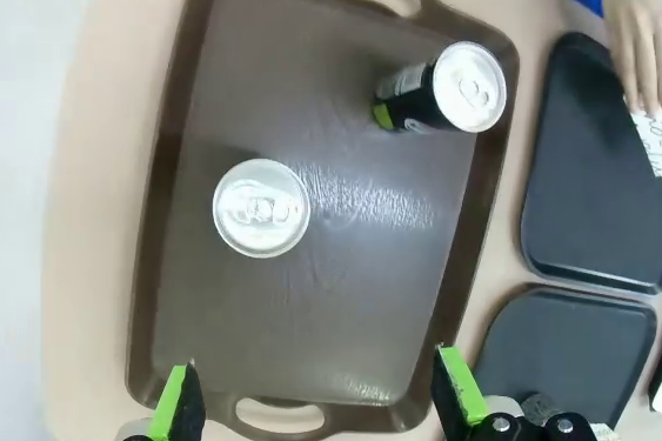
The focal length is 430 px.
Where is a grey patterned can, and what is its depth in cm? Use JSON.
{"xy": [260, 208], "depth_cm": 22.6}
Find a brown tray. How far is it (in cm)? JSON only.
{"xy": [312, 301], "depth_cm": 36.9}
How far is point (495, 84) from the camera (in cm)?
23.0
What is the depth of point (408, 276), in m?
0.376
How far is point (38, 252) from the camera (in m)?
0.334
